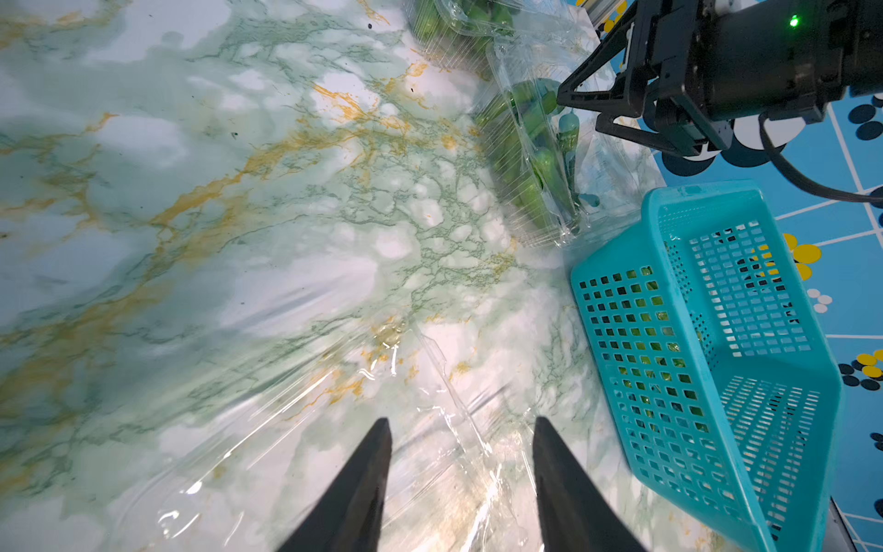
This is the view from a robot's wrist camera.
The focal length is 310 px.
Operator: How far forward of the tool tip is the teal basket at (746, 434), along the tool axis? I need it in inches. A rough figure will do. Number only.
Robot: 6
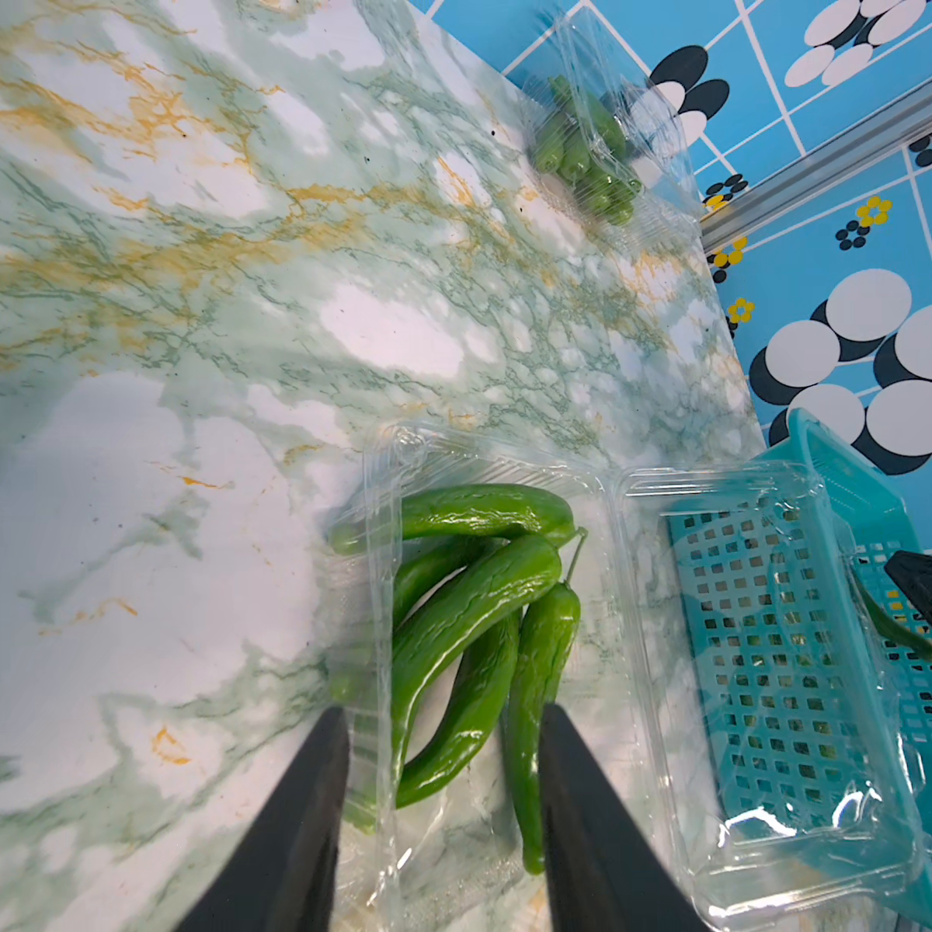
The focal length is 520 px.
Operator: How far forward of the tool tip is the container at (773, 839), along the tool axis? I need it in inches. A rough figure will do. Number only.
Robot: 4
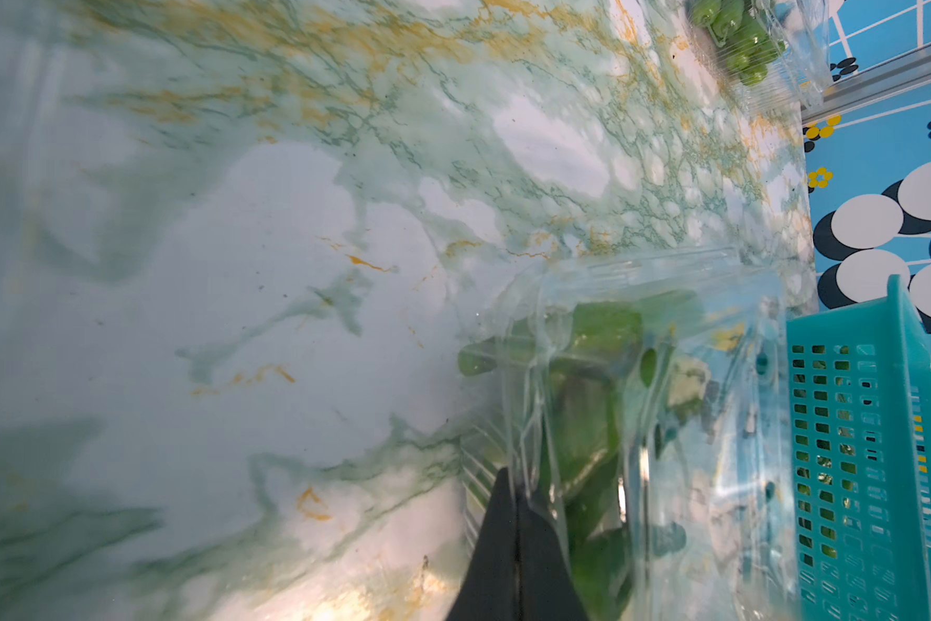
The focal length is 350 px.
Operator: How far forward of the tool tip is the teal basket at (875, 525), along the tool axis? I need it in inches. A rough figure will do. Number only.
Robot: 3
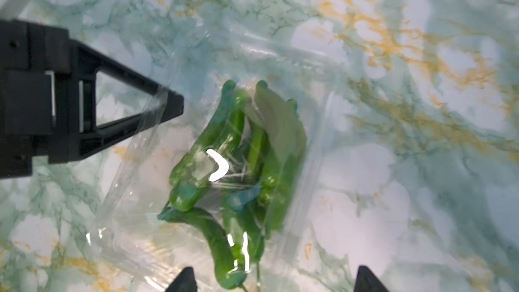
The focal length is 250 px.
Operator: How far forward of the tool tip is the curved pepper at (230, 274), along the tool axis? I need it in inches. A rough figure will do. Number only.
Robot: 2
